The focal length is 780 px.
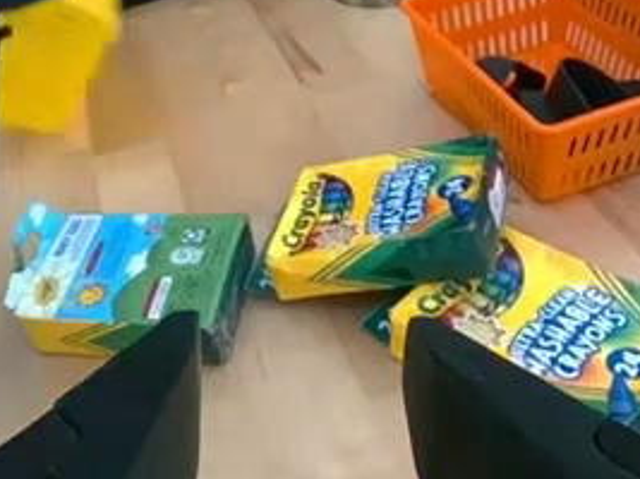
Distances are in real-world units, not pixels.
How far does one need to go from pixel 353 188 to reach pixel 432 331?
271 mm

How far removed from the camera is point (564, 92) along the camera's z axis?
395 millimetres

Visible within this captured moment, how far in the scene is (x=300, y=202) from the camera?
0.378m

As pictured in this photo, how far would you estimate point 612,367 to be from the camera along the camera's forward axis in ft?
0.961

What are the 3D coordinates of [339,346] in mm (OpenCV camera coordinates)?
(7, 46, 345)

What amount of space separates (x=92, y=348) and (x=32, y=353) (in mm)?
37

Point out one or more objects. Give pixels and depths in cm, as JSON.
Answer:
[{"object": "boxes", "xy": [135, 274], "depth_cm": 35.1}]

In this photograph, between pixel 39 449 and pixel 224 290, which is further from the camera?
pixel 224 290

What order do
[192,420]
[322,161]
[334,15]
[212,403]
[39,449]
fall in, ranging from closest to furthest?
[39,449] → [192,420] → [212,403] → [322,161] → [334,15]

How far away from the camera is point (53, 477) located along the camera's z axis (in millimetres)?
60

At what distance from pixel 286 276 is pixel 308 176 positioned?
67mm

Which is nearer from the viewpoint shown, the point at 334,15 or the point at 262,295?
the point at 262,295

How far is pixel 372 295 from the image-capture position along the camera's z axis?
36.3 cm

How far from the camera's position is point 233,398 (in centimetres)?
32.9

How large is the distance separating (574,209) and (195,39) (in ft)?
1.027

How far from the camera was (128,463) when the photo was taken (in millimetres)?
63

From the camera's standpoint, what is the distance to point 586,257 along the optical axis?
1.211ft

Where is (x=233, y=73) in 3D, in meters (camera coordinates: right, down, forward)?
(-0.061, -0.115, 0.528)
